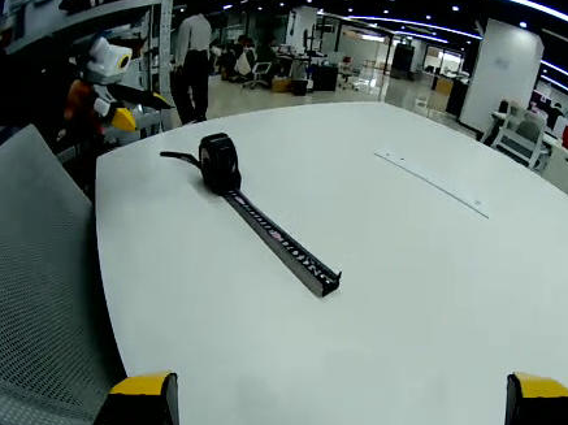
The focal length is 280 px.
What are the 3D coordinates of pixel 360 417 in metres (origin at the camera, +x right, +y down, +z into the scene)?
(0.057, 0.166, 0.173)

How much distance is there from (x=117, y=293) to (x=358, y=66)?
21.458 ft

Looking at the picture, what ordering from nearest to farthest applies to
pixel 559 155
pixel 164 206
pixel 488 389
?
pixel 488 389, pixel 164 206, pixel 559 155

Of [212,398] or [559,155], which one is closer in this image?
[212,398]

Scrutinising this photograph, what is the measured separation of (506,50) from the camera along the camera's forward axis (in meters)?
3.307

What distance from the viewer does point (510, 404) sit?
5.9cm

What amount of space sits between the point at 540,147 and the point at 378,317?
115.47 inches

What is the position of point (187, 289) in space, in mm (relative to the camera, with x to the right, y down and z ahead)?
(-109, 80, 285)

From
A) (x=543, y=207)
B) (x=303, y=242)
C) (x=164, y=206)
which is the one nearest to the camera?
(x=303, y=242)

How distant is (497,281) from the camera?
0.294 m

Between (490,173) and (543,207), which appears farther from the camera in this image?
(490,173)

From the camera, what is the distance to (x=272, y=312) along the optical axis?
0.867ft

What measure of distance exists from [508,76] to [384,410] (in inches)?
234.72

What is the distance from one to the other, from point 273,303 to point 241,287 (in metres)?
0.041

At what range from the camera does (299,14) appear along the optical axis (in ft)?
16.997

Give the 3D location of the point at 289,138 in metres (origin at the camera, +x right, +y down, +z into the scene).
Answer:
(0.009, -0.182, 0.664)

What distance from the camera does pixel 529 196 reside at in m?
0.543

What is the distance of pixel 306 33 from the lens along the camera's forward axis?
17.665 ft

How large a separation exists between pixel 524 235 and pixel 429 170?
10.43 inches

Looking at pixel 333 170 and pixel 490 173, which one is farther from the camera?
pixel 490 173

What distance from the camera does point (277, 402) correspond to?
18.8 cm

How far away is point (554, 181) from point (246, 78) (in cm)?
521.7

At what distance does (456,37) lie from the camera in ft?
14.587
